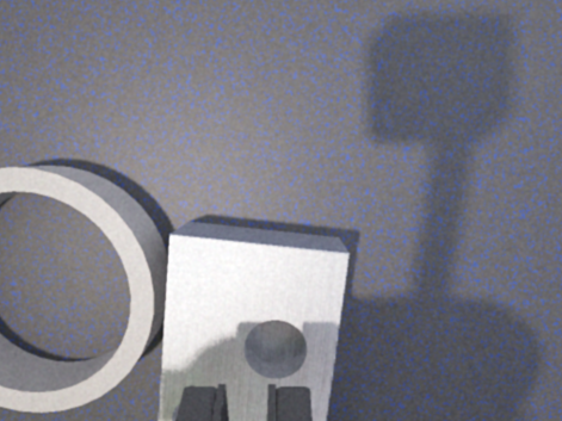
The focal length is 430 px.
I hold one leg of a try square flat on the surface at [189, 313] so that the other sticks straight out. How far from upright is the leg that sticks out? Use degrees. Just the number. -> 0
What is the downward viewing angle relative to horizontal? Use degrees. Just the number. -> 83
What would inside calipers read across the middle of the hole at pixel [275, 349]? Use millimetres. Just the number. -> 22
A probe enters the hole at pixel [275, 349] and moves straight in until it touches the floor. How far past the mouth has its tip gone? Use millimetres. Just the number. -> 12
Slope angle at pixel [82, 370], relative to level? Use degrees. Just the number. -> 90
